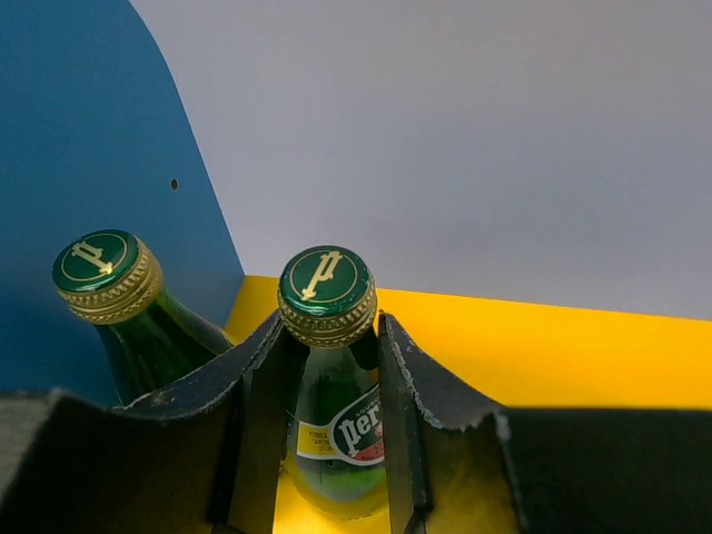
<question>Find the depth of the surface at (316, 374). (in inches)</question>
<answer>4.9 inches</answer>
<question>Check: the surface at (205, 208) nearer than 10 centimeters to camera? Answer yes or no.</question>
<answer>no</answer>
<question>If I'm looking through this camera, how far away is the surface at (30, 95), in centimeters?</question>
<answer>14.3 centimeters</answer>
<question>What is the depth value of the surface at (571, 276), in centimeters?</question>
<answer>52.6 centimeters</answer>
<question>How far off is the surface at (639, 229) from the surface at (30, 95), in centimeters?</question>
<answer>52.0 centimeters</answer>
